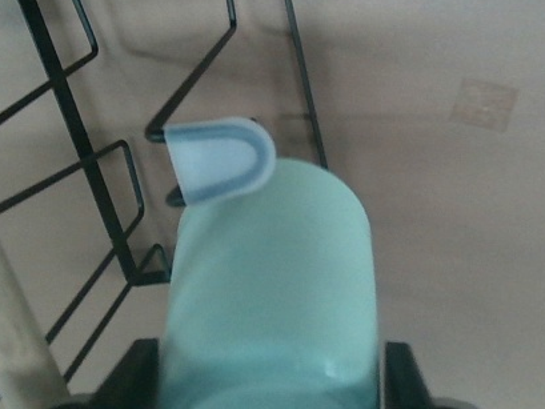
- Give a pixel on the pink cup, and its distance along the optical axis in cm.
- I can't answer that: there isn't a pink cup in the photo.
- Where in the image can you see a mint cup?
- (267, 323)
